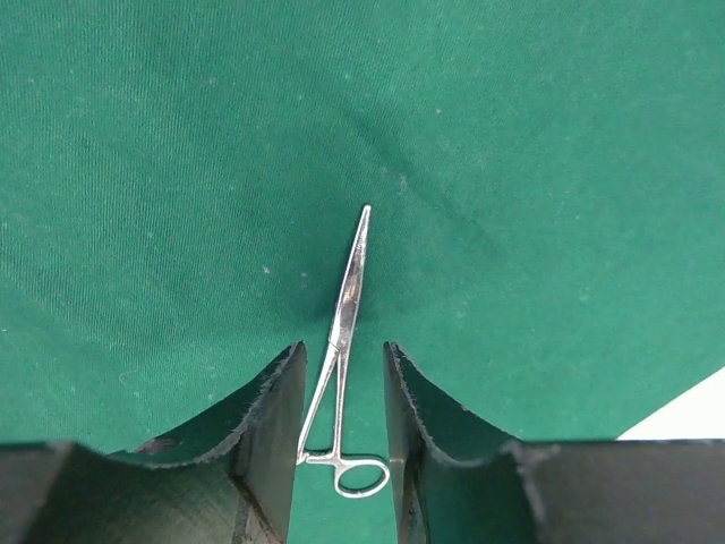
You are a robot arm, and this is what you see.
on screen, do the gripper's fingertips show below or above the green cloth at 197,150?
below
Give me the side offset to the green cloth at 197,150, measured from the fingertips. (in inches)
1.6 left
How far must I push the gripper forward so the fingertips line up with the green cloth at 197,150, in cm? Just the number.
2.8
